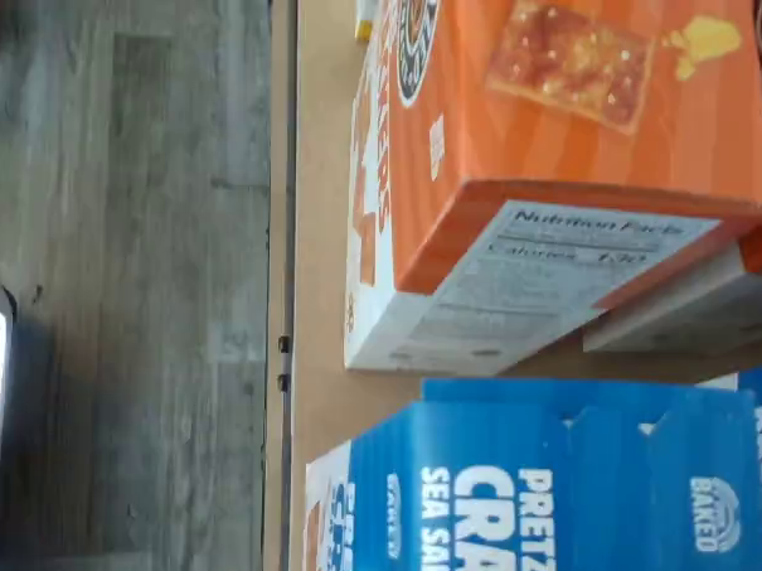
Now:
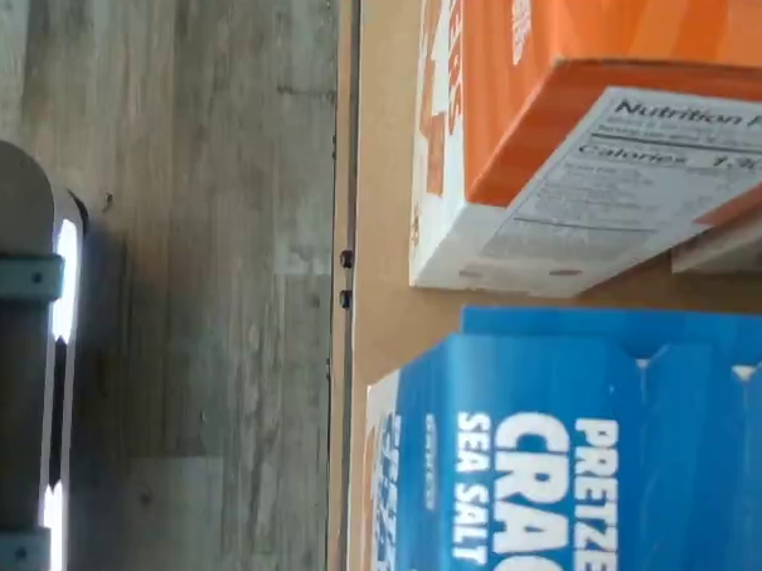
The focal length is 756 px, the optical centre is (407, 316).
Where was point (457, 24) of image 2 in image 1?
[385, 140]
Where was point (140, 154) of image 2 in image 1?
[72, 247]
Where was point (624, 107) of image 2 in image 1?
[521, 215]
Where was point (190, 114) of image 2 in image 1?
[124, 207]
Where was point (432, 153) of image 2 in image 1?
[365, 247]
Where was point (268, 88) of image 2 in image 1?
[203, 184]
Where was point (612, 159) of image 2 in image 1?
[516, 256]
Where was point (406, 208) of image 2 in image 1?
[341, 297]
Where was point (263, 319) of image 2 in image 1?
[196, 409]
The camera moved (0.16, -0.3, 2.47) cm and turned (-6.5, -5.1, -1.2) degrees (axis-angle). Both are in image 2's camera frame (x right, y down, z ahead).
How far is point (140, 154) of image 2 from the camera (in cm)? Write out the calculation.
In image 1: (72, 247)
Lens distortion: small
Corrected for the turn = (72, 247) rotated by (6.5, 5.1, 1.2) degrees = (147, 157)
Disparity in x = 147 - 140 = 7 px, too small to triangulate
Depth ≈ 104.8 cm
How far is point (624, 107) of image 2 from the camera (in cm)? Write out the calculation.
In image 1: (521, 215)
Lens distortion: small
Corrected for the turn = (521, 215) rotated by (6.5, 5.1, 1.2) degrees = (597, 127)
Disparity in x = 597 - 624 = -27 px
Pixels from centre = 597 - 407 = 190 px
Depth = (focal length × move right - pixels from centre × move ahead) / disparity = (756 × 0.16 - 190 × 2.47) / (-27) = (120.96 - 469.3) / (-27) = -348.34 / (-27) = 12.9 cm
